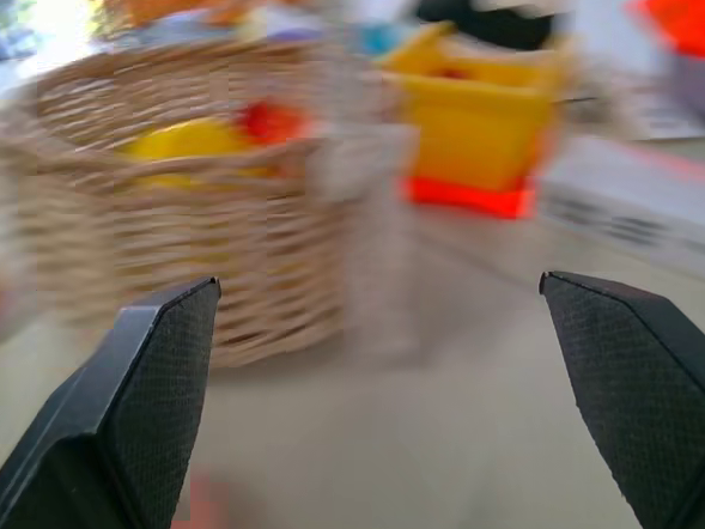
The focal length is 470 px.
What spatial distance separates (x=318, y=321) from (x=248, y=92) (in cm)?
18.2

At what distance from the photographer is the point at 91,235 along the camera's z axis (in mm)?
178

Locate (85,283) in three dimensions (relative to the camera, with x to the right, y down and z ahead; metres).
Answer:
(-0.113, 0.008, 0.195)

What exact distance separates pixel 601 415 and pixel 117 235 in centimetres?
16.5

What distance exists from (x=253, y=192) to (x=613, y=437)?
129mm

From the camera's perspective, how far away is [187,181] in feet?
0.52

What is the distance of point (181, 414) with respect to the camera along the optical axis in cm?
7.6

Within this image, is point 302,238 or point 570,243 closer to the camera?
point 302,238

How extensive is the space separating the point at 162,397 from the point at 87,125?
25.3cm

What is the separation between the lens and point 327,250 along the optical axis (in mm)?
188

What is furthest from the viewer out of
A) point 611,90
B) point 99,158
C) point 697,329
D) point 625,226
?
point 611,90

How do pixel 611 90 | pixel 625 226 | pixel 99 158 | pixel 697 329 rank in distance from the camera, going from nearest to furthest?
pixel 697 329 → pixel 99 158 → pixel 625 226 → pixel 611 90

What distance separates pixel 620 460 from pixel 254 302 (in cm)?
14.2

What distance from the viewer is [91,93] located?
0.27 meters

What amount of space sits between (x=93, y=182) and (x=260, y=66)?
17.3cm

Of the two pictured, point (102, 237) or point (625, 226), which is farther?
point (625, 226)

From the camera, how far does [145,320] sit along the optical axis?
0.232 feet

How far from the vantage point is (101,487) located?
2.28 inches

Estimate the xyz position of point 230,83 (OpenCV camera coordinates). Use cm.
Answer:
(-8.0, -11.9, 30.7)

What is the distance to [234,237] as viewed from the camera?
172 mm

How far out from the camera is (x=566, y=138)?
0.36 metres

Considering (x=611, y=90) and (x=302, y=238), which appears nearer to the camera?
(x=302, y=238)

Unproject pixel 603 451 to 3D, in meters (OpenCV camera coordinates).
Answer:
(0.043, 0.032, 0.081)
